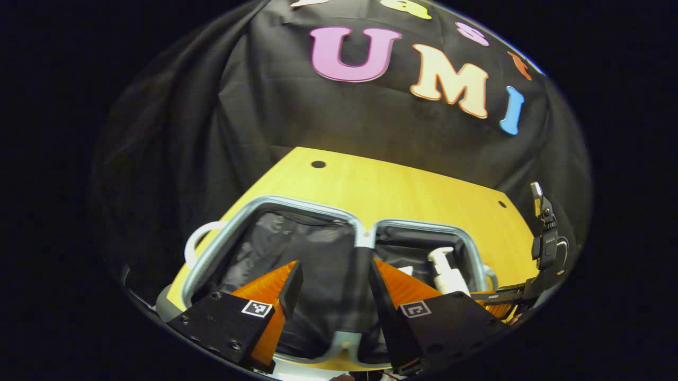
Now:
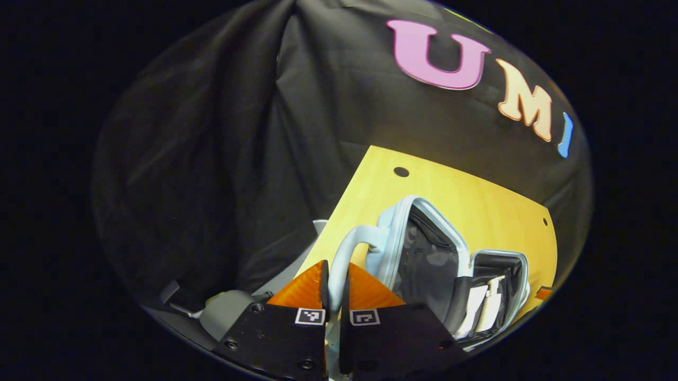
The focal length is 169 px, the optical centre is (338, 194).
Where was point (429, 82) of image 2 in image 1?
[338, 79]
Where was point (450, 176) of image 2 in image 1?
[372, 166]
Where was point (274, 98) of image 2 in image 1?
[215, 108]
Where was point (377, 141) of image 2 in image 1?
[304, 142]
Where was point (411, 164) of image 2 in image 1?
[331, 158]
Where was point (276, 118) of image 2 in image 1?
[216, 126]
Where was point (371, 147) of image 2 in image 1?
[296, 148]
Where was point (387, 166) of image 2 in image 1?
[306, 161]
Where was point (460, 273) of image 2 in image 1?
[357, 244]
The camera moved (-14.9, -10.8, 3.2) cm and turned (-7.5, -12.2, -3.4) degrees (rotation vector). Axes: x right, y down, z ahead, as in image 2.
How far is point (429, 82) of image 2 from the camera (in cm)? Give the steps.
In image 1: (338, 79)
Lens distortion: too large to triangulate
Estimated depth ≈ 34.8 cm
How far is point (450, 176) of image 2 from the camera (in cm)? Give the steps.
In image 1: (372, 166)
Lens distortion: too large to triangulate
Estimated depth ≈ 52.0 cm
